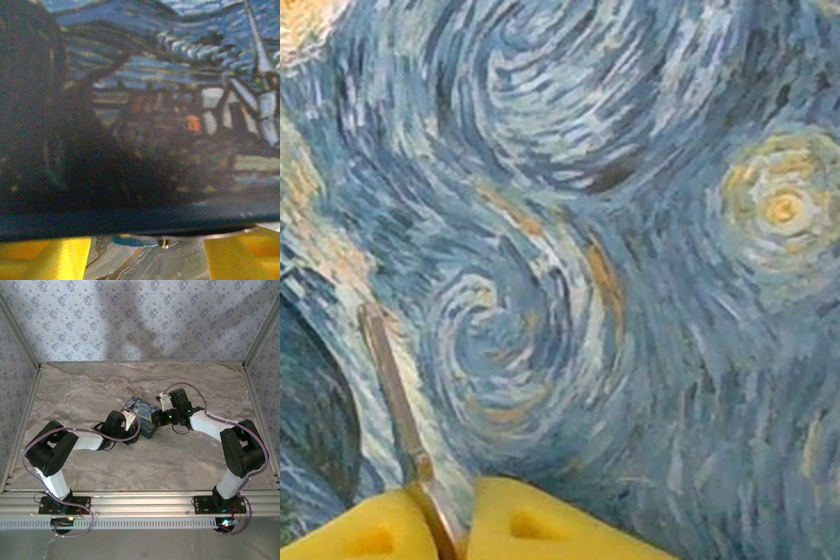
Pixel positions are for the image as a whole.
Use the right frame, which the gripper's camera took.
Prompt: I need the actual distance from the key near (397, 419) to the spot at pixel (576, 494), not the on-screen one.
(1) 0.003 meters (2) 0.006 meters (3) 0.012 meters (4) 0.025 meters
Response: 4

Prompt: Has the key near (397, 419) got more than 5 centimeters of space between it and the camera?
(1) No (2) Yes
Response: 2

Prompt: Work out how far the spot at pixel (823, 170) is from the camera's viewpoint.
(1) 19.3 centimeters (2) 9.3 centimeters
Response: 2

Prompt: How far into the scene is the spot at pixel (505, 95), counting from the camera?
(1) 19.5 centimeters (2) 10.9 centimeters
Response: 2

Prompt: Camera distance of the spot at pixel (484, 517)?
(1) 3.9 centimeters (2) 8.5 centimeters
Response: 2

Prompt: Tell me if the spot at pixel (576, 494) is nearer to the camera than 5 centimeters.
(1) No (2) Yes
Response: 1

